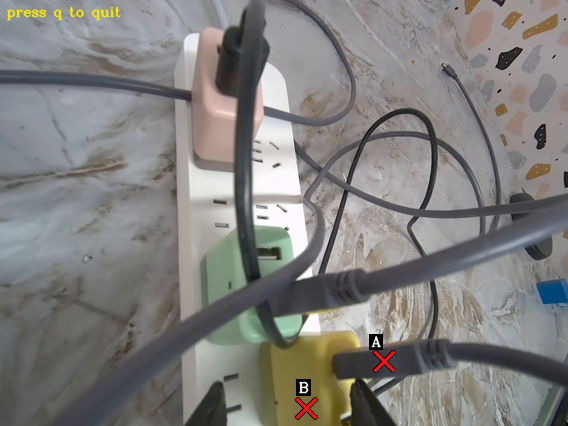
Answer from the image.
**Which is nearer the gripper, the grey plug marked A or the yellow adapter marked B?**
The yellow adapter

